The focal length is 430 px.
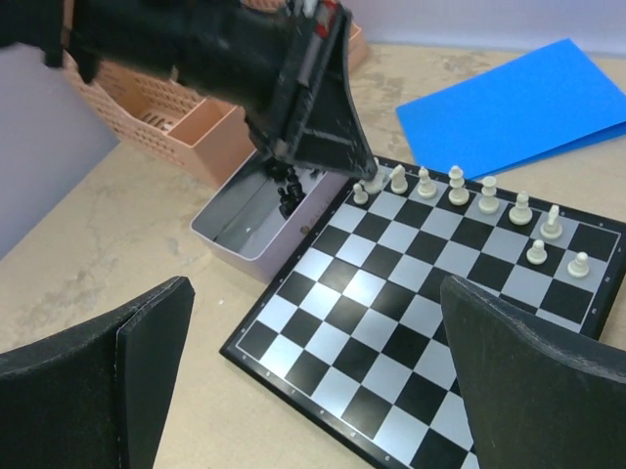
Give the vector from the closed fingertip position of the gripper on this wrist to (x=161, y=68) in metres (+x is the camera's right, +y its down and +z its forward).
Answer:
(-0.086, -0.111, 0.092)

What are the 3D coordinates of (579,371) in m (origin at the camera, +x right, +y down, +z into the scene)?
(0.045, 0.023, 0.070)

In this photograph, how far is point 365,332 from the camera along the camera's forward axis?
0.377 metres

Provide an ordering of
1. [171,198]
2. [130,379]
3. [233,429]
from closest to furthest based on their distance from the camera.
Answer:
[130,379]
[233,429]
[171,198]

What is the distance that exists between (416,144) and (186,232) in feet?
1.024

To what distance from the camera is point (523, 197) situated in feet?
1.219

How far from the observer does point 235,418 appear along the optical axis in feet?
1.267

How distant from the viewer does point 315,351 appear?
38.2 centimetres

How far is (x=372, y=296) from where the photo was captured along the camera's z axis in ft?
1.298

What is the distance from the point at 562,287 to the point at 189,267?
0.397 meters

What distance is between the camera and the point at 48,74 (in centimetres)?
65.7

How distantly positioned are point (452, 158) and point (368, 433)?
1.015ft

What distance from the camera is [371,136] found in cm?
55.4

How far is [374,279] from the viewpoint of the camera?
0.405 metres

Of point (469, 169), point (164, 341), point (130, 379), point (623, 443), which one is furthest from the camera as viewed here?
point (469, 169)

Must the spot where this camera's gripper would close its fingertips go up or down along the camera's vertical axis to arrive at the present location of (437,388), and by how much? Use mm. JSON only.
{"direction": "down", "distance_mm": 104}

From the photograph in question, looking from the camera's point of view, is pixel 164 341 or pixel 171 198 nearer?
pixel 164 341

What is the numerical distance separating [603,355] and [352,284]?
1.096 ft

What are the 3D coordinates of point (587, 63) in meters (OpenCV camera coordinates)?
(0.315, -0.197, 0.480)

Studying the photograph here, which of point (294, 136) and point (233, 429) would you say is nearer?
point (294, 136)

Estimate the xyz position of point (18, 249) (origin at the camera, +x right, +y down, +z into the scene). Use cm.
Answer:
(-45.7, 2.4, 65.8)

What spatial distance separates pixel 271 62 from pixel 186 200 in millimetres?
380

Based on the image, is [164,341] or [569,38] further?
[569,38]

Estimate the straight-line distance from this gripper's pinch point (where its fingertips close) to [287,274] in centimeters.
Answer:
29.7

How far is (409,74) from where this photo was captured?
60.4 cm

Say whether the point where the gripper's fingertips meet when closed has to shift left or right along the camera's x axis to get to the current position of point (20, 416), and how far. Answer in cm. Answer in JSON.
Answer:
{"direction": "left", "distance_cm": 4.6}

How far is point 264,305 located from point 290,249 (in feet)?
0.218
